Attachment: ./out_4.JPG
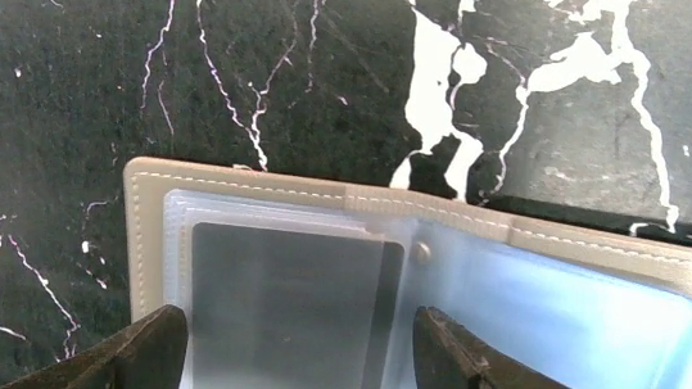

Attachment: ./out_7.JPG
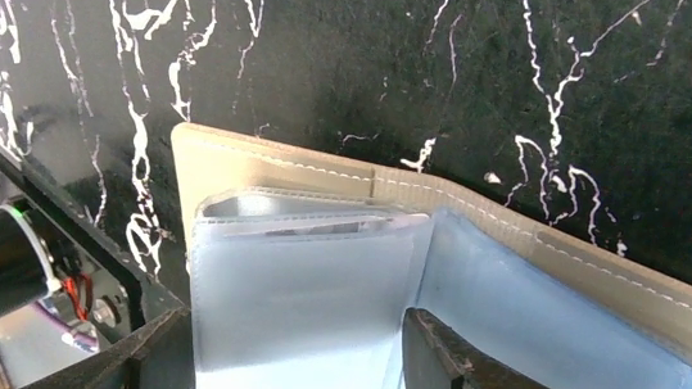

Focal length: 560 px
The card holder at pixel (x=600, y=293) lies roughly 0.074 m from the fingertips.
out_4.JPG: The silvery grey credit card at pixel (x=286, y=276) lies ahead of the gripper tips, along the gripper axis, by 0.014 m.
